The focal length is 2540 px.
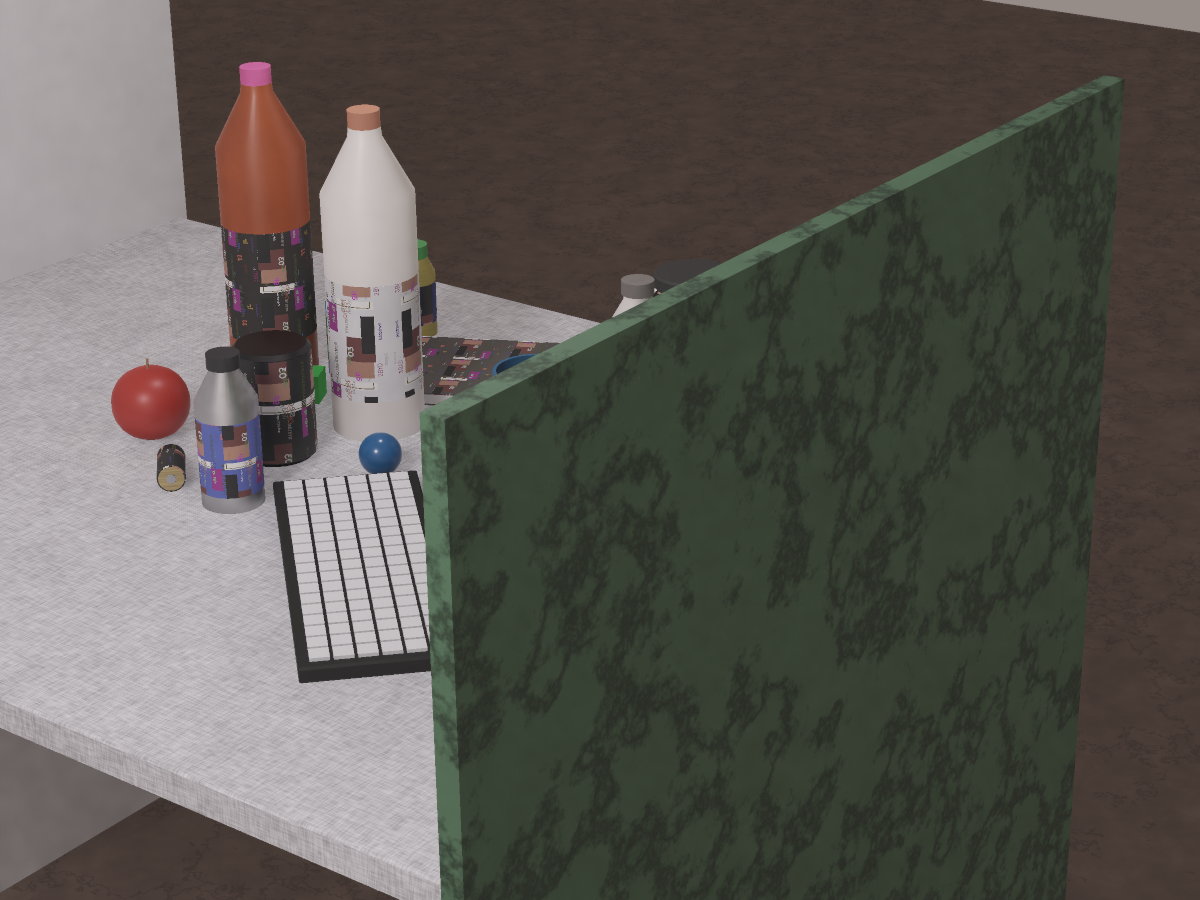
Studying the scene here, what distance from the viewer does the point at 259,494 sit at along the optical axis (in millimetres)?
2258

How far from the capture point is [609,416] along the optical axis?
5.545 feet

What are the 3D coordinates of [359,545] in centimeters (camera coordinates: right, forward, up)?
(-20.4, 215.4, -8.1)

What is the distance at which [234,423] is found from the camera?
2216 millimetres

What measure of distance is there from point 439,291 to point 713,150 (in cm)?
306.6

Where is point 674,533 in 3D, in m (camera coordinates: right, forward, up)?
(0.053, 1.792, -0.059)

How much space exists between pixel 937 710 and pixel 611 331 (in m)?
0.684

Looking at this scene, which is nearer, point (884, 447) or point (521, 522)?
point (521, 522)

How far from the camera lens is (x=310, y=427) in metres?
2.344

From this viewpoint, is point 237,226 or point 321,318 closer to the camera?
point 237,226

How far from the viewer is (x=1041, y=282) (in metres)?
2.187

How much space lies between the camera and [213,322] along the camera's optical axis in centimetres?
268.9

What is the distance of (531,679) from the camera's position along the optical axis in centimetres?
168.7

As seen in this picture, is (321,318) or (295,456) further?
(321,318)

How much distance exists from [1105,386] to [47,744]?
9.354 ft

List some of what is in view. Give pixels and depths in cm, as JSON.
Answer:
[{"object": "bottle", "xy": [372, 286], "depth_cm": 232.9}, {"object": "keyboard", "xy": [355, 574], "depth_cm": 209.7}]

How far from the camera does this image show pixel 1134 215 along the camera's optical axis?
5300 mm

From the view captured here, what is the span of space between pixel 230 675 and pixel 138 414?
46.3cm
